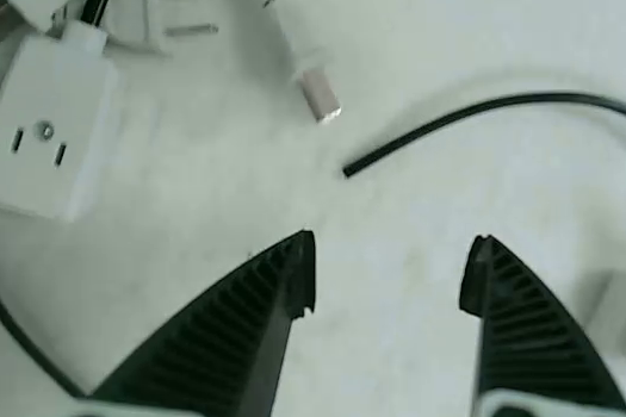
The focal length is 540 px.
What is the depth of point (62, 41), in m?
0.163
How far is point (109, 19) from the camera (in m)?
0.173
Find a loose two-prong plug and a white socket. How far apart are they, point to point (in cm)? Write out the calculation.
Loose two-prong plug: at (137, 14), depth ≈ 17.5 cm
White socket: at (36, 142), depth ≈ 15.9 cm
Offset across the image ≈ 4.8 cm
Depth offset = 17.5 - 15.9 = 1.6 cm
Total distance = sqrt(offset across the image^2 + depth offset^2) = sqrt(4.8^2 + 1.6^2) = 5.1 cm
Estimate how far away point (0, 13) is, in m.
0.156
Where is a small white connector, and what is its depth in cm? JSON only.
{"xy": [309, 88], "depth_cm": 17.8}
